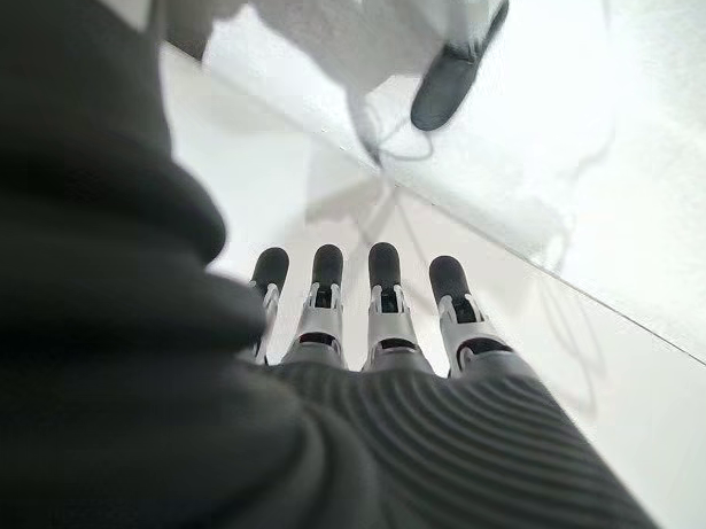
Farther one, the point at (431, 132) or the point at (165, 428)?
the point at (431, 132)
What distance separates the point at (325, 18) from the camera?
49.1 cm
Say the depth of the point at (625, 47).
42.8 cm
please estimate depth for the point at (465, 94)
48.9 cm
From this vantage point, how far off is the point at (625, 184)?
47.4 cm
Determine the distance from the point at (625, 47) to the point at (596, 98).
6.1 cm
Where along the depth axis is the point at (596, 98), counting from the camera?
45.2 cm
